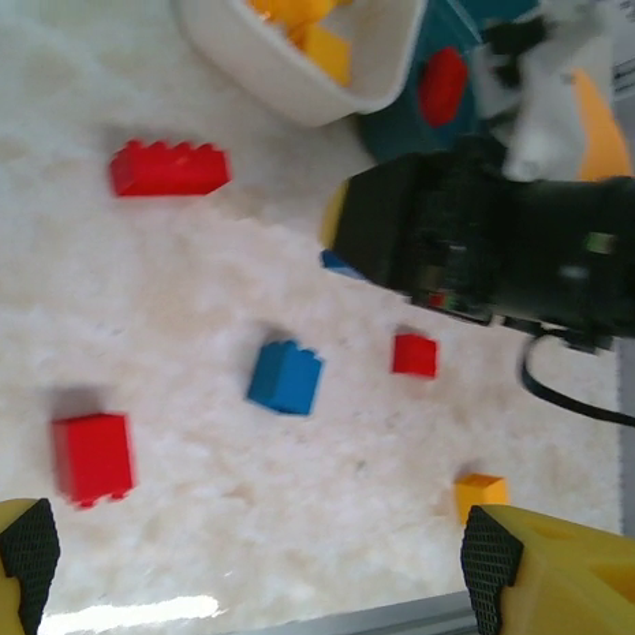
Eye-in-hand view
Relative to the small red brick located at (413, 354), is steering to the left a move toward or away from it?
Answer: away from
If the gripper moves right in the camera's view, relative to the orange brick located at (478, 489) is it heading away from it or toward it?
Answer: toward it
